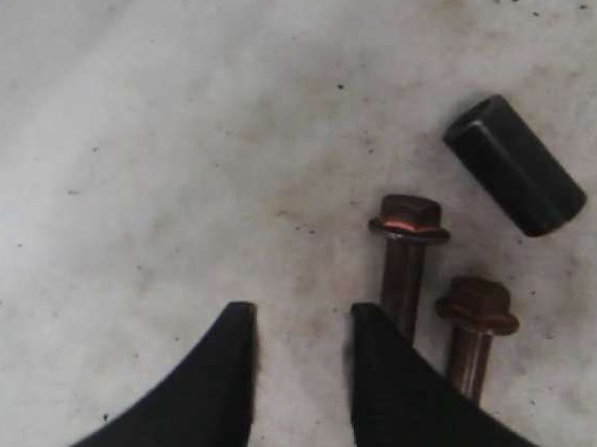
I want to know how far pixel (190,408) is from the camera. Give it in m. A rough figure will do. approximately 0.07 m
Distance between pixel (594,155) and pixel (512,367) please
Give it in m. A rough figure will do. approximately 0.06 m
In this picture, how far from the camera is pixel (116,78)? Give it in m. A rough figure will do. approximately 0.14 m
